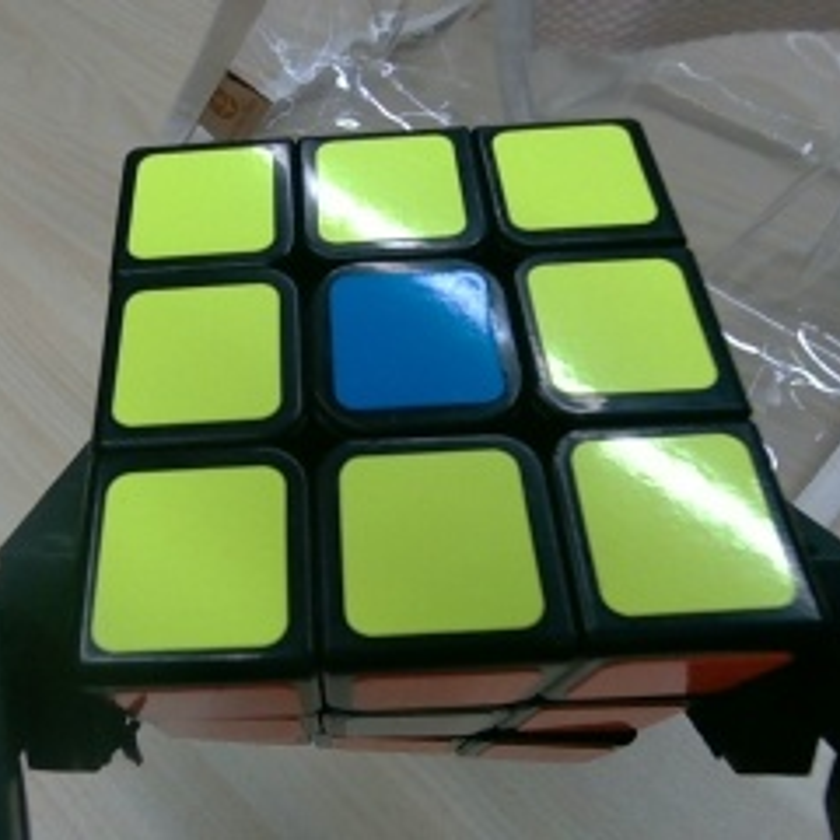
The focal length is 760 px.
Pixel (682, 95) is 0 millimetres above the table.
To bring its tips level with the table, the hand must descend 86 millimetres.
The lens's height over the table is 181 millimetres.
